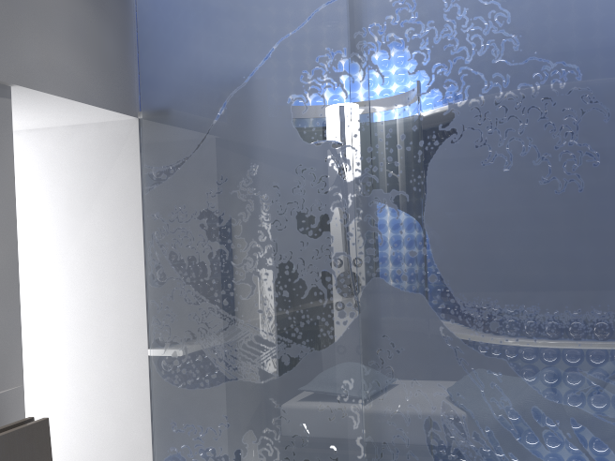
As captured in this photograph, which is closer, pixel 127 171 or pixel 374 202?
pixel 374 202

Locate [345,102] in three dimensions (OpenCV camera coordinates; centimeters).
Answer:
(16, -55, 359)

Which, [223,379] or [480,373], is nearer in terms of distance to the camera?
[480,373]

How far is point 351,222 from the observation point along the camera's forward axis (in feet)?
11.8

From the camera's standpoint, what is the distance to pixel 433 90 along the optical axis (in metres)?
3.46

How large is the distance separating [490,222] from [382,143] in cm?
55

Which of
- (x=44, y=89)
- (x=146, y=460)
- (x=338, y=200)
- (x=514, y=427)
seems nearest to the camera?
(x=44, y=89)

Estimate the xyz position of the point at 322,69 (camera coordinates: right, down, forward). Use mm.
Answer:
(61, -694, 3622)

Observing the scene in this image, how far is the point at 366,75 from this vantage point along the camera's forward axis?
11.6 feet

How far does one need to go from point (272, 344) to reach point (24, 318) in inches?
52.8

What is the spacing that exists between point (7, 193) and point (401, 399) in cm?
179

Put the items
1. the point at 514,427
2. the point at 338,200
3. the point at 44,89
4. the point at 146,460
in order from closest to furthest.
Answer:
the point at 44,89 < the point at 514,427 < the point at 338,200 < the point at 146,460

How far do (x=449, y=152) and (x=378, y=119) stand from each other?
1.08ft

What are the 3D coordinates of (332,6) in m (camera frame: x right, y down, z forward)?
(0.10, -0.96, 3.61)

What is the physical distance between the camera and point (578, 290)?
3.29 m

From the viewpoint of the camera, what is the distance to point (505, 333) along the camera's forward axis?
337 centimetres

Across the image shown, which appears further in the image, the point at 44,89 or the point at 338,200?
the point at 338,200

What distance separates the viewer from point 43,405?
4080 millimetres

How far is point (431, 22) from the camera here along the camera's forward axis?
3458 mm

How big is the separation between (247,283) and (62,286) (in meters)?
1.00

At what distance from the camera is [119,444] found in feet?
13.0

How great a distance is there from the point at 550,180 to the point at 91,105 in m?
1.90

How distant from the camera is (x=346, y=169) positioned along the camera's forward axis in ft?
11.8
